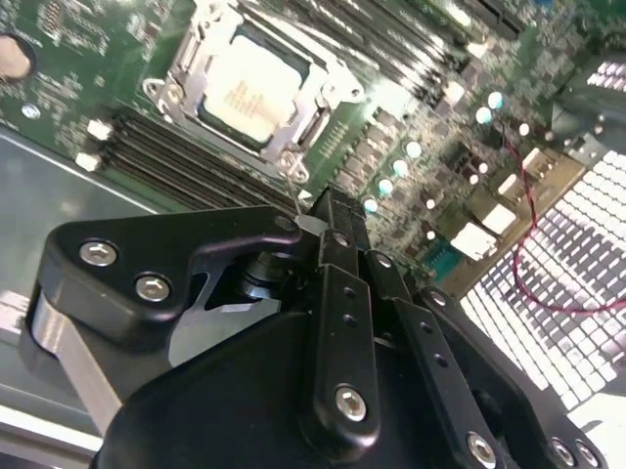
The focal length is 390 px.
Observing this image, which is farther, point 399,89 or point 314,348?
point 399,89

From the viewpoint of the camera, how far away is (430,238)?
0.259 m

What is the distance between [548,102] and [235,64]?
0.175m

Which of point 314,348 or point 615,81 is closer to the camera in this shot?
point 314,348

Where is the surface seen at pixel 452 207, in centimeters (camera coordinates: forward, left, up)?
(24.6, -9.0, 1.5)

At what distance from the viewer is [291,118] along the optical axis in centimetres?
21.3

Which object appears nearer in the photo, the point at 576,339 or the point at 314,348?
the point at 314,348

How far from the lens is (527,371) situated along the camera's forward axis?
17.5 cm

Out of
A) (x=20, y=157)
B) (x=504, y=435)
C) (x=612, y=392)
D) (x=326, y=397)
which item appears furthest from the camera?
(x=20, y=157)

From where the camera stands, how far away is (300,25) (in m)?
0.195

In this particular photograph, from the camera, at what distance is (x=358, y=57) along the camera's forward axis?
0.668 ft

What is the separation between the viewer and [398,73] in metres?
0.208

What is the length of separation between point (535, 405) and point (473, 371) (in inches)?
0.62

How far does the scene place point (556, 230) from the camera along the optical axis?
19.8 cm

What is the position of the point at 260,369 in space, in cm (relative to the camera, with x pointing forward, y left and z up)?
(7.1, 0.9, -2.5)

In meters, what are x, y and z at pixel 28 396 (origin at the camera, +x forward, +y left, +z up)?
(0.114, 0.085, -0.049)

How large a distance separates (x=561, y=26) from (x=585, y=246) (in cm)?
11.6

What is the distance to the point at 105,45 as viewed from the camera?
199 mm

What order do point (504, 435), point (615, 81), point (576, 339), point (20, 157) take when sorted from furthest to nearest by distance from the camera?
point (20, 157) > point (615, 81) > point (576, 339) > point (504, 435)

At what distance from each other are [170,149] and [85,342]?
0.584ft

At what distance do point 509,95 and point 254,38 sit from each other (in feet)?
0.467

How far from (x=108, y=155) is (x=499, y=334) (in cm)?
23.2

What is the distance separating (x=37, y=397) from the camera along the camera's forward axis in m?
0.116
